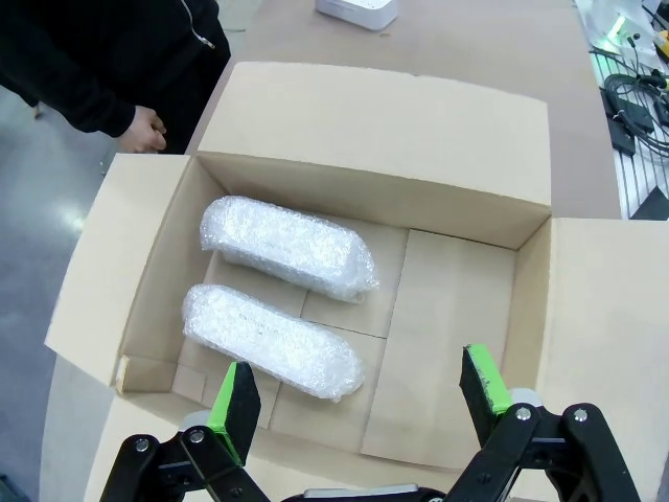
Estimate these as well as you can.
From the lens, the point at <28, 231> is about 1635mm away.
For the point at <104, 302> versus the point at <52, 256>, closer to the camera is the point at <104, 302>.
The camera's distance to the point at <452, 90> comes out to 338mm.
